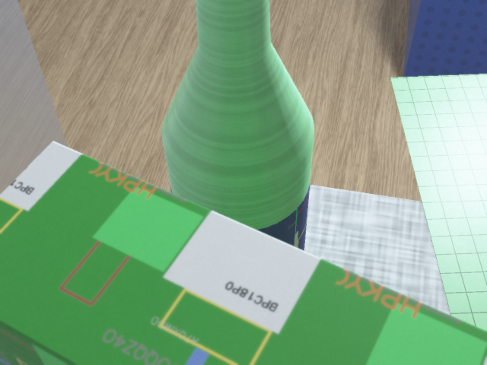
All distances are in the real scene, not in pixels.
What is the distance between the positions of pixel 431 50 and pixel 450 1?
158mm

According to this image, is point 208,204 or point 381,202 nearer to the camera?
point 208,204

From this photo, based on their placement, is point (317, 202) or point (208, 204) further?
point (317, 202)

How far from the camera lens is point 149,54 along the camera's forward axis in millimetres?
1981

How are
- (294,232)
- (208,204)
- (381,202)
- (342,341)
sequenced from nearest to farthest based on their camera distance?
(342,341)
(208,204)
(294,232)
(381,202)

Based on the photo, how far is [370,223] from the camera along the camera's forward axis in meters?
0.515

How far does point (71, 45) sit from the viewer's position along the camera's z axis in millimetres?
2017

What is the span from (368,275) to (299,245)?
13.1 cm

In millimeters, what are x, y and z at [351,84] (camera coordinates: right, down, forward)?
(310, -280, 1874)

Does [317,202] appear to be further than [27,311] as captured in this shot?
Yes

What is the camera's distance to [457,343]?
0.144 meters

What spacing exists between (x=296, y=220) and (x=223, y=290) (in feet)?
0.645

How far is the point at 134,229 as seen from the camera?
16.5cm

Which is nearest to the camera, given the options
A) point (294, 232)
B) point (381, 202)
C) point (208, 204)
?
point (208, 204)

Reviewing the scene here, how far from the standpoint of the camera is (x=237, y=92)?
0.924 feet

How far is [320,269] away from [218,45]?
0.456 ft

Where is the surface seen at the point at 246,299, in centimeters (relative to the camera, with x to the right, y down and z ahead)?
(0.1, 2.7, 15.2)

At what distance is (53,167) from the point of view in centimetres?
17.9

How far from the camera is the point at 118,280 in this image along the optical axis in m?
0.156

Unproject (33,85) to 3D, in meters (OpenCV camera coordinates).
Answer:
(-0.164, -0.076, 0.512)

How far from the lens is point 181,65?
6.385ft

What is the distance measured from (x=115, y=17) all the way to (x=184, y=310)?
2066mm

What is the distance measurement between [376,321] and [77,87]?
184.6cm
